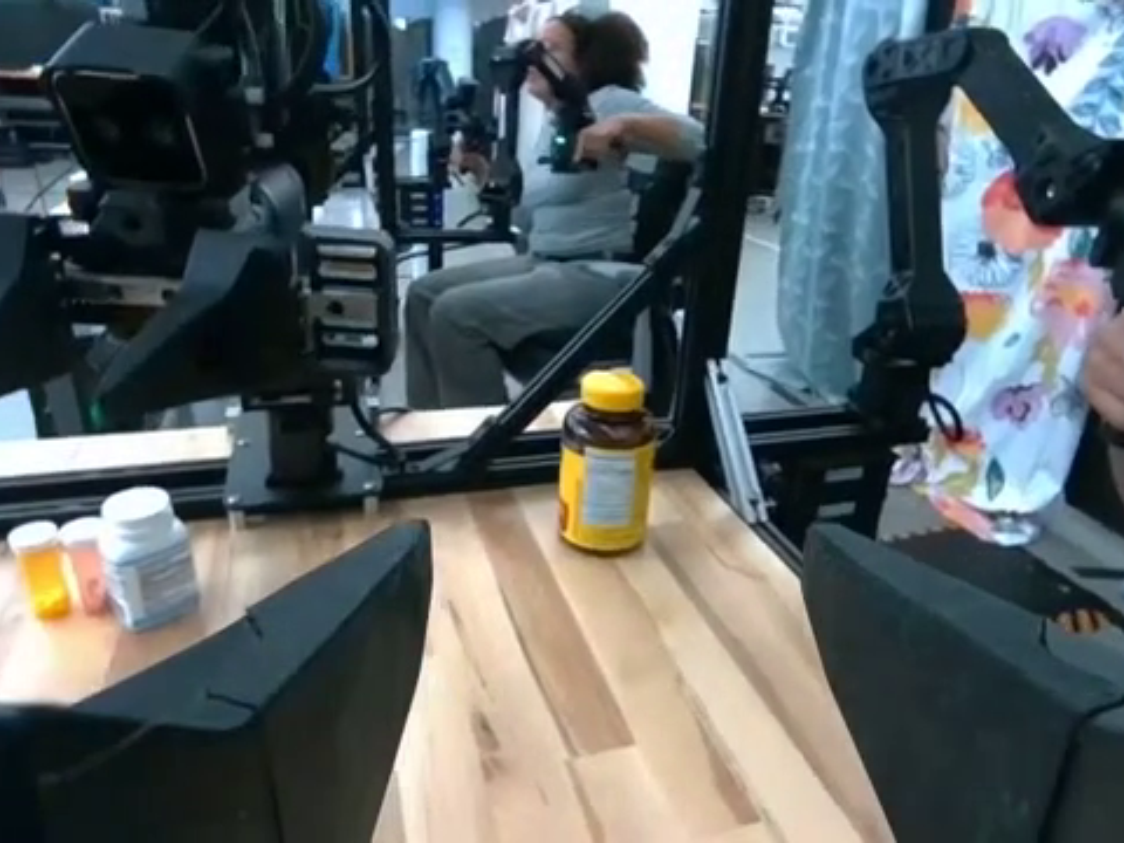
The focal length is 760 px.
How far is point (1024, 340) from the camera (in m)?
2.26
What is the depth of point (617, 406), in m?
0.56
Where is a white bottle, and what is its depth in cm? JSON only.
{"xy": [146, 537], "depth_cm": 47.7}
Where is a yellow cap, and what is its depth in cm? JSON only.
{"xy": [610, 385], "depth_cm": 56.6}
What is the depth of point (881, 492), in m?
0.82
